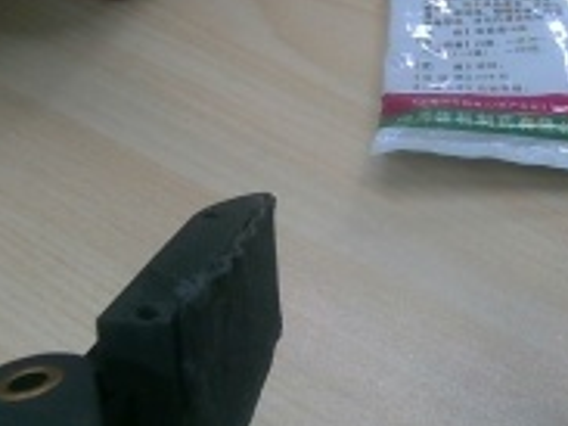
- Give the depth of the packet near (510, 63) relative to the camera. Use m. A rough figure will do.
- roughly 0.17 metres
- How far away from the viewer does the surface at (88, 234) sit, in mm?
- roughly 175 millimetres
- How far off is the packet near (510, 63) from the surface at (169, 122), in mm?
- roughly 93 millimetres
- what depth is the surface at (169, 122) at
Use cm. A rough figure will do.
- roughly 19 centimetres
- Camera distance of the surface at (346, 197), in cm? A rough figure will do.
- roughly 17 centimetres
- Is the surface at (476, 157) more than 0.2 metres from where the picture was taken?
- no
